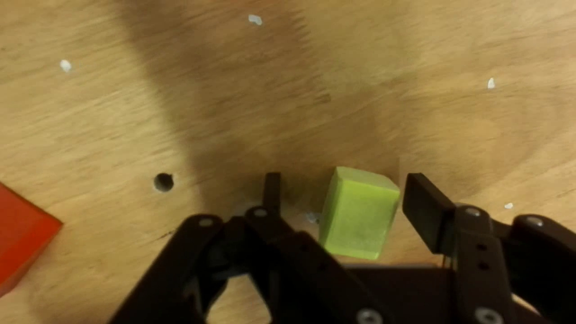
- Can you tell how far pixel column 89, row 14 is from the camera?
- 0.14 m
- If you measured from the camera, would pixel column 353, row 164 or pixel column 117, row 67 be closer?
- pixel column 117, row 67
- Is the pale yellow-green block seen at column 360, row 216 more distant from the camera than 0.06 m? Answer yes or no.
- yes
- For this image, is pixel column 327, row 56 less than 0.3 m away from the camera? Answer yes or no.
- yes
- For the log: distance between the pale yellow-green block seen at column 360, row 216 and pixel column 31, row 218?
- 0.15 m
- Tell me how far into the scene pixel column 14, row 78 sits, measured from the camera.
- 0.14 m
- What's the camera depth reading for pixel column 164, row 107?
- 0.15 m
